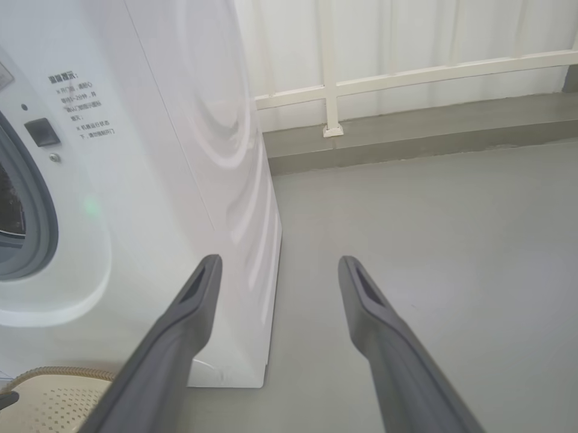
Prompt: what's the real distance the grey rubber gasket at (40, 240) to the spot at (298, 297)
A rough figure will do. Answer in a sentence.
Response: The distance of the grey rubber gasket at (40, 240) from the spot at (298, 297) is about 474 millimeters.

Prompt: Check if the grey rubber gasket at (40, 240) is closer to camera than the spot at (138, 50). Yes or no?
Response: No.

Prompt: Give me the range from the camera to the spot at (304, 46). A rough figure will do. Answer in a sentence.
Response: The estimated depth of the spot at (304, 46) from the camera is 1057 millimeters.

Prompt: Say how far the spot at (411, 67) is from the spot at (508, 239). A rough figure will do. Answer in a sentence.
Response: A string stretched from the spot at (411, 67) to the spot at (508, 239) would measure 698 millimeters.

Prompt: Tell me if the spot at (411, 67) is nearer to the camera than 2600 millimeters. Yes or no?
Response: Yes.

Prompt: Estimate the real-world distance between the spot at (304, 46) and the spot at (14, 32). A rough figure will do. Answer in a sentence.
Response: Taking depth into account, the spot at (304, 46) and the spot at (14, 32) are 1019 millimeters apart.

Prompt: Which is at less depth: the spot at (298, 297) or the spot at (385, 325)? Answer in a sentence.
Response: The nearer to the camera, of the spot at (298, 297) and the spot at (385, 325), is the spot at (385, 325).

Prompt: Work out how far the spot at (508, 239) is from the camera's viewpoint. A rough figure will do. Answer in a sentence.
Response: The camera sees the spot at (508, 239) at a depth of 680 millimeters.

